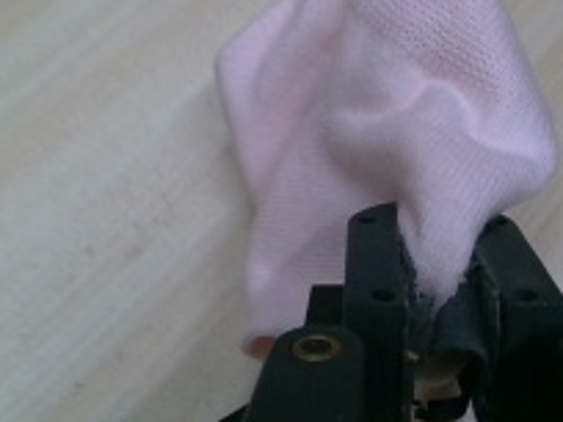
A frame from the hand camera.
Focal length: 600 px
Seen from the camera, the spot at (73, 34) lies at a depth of 16 centimeters.
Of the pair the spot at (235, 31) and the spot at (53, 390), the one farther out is the spot at (235, 31).
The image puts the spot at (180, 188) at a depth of 15 centimeters.
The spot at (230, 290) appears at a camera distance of 13 centimeters.
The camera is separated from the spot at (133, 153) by 15 centimeters.
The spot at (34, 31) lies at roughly 16 centimeters from the camera.
